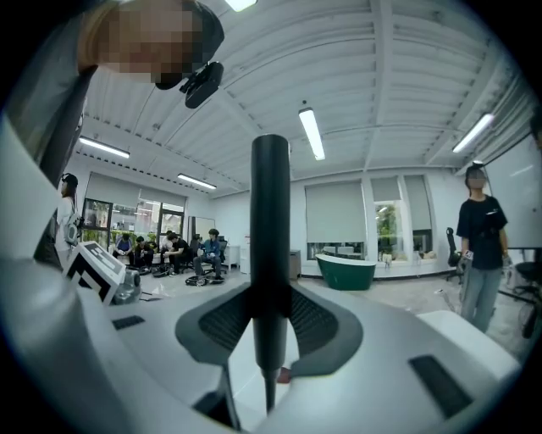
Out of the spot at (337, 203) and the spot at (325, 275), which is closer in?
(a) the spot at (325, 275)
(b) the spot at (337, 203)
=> (a)
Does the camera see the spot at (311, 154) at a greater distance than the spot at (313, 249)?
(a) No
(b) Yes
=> (a)
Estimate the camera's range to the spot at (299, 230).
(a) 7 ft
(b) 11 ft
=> (b)
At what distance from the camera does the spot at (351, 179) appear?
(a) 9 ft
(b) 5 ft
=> (a)
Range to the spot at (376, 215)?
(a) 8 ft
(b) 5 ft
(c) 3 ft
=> (a)
